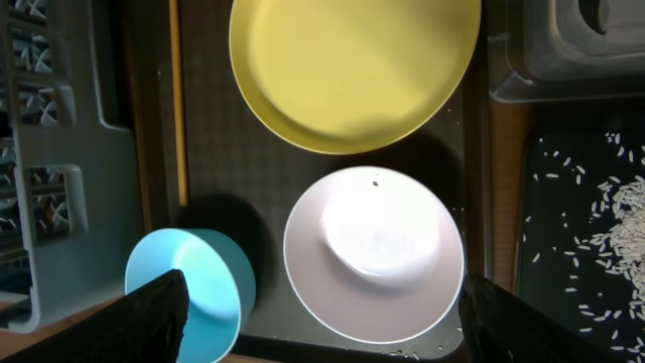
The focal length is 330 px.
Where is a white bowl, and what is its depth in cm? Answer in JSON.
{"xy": [379, 293], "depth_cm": 25.7}
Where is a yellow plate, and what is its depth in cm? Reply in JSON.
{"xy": [350, 66], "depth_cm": 25.4}
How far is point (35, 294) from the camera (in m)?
0.252
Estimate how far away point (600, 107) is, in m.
0.207
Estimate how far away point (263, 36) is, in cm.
27.3
